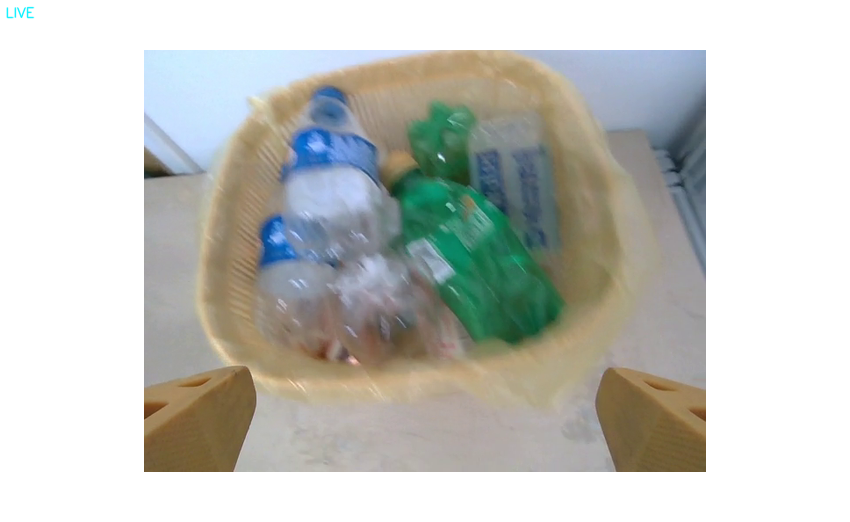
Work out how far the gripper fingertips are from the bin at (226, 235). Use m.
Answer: Estimated at 0.190 meters.
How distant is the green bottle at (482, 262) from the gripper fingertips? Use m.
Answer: I estimate 0.137 meters.
